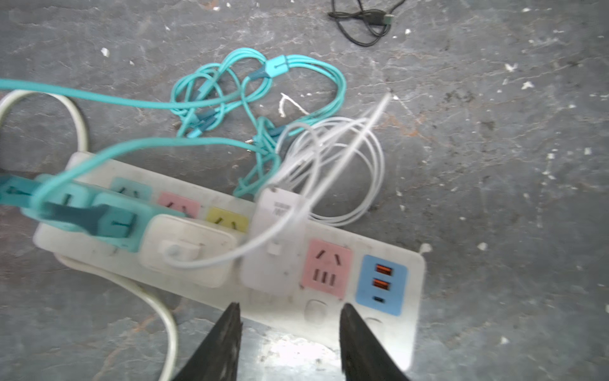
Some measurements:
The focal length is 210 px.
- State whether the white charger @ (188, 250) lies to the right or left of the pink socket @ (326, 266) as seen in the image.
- left
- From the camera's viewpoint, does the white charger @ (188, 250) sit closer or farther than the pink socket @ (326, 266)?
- closer
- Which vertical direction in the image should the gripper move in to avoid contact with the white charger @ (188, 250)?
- down
